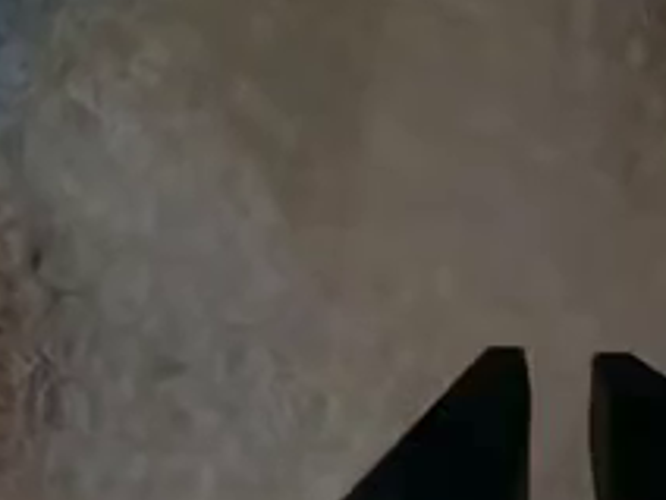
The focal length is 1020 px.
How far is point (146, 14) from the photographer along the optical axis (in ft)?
0.600

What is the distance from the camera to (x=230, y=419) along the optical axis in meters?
0.159

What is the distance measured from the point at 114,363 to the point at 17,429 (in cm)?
2.0

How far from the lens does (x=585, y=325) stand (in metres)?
0.141

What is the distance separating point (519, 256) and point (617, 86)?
0.029m

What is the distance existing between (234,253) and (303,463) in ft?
0.116

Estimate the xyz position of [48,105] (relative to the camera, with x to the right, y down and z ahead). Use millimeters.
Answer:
(-49, -26, 186)

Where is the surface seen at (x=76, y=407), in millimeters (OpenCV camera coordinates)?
(-40, 25, 169)

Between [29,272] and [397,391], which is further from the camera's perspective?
[29,272]

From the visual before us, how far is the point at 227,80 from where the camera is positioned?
17.3cm

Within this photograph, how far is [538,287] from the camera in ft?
0.476

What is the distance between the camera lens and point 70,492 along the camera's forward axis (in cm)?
16.6

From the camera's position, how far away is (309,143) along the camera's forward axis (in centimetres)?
16.5

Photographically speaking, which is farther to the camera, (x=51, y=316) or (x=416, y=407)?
(x=51, y=316)

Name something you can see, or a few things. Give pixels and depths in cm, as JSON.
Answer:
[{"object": "bubble wrap", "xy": [563, 322], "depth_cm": 14.3}]

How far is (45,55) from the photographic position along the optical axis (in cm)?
18.9

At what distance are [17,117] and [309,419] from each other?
7.9cm
